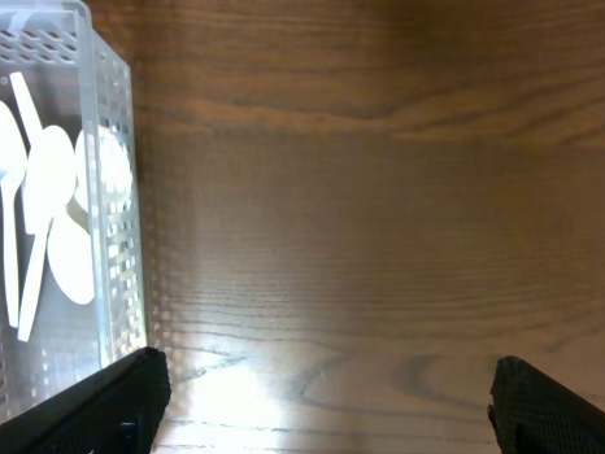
1. Is the white spoon located at (49, 175) left or right of the gripper, and by how much? [inches]
Left: 8.0 inches.
2. Left or right of the claw is the white handle located at (38, 252)?
Left.
3. remaining fingertip advance to the white handle located at (38, 252)? [inches]
8.1 inches.
4. Tell me how much farther the gripper must advance to line up with the white spoon located at (49, 175). [inches]
8.6 inches.
